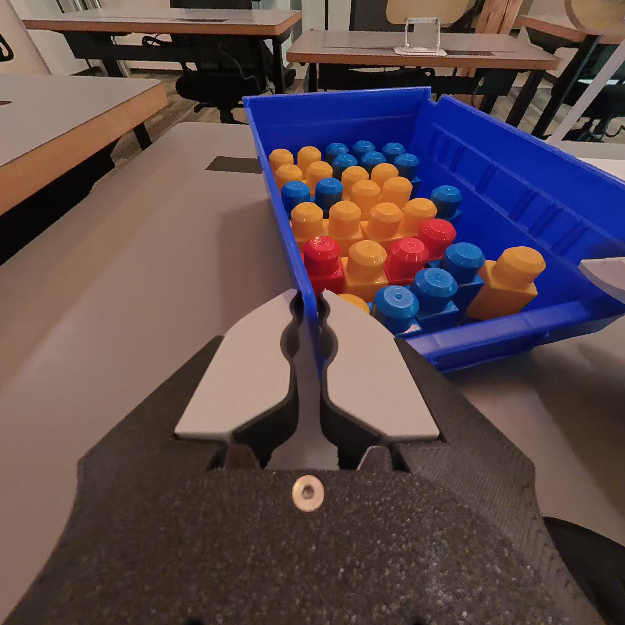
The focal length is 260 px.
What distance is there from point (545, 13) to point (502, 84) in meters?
4.947

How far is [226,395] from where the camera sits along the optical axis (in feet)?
0.237

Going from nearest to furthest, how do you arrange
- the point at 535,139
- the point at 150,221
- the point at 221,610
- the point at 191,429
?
the point at 221,610 → the point at 191,429 → the point at 535,139 → the point at 150,221

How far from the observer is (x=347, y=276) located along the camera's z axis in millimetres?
194

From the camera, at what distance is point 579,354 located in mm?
203

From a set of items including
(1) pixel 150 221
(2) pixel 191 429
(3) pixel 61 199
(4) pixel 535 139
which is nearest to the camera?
(2) pixel 191 429

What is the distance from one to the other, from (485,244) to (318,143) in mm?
215

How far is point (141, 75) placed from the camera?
367.7 cm

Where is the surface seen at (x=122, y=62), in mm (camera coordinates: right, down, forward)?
(-2649, -3479, 3651)

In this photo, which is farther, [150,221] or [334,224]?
[150,221]

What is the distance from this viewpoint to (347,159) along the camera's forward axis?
275mm

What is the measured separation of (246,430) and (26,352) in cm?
24.4

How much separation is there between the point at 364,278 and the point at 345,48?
166.6 centimetres

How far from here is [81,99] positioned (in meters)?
0.387

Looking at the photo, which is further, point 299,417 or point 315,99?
point 315,99

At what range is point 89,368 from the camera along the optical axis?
193 millimetres

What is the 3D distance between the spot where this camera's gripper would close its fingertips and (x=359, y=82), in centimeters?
169.2

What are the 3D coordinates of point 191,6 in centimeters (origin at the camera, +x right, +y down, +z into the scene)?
(-81.9, -207.1, 177.2)

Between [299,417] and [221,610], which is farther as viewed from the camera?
[299,417]

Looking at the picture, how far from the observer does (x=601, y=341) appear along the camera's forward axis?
0.689 feet

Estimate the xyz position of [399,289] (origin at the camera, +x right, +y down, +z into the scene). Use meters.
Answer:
(0.054, -0.014, 0.161)

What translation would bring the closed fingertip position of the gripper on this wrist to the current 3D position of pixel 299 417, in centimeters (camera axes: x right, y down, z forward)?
(-0.7, 7.9, 2.9)

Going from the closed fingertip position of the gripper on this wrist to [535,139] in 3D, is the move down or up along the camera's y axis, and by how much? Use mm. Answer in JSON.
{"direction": "up", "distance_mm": 123}

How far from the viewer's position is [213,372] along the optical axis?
79 mm

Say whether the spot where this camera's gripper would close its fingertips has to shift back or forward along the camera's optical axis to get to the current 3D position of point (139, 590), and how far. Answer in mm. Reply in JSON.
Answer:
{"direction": "back", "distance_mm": 105}

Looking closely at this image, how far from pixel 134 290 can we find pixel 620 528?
368 mm

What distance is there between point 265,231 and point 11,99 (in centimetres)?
45.5
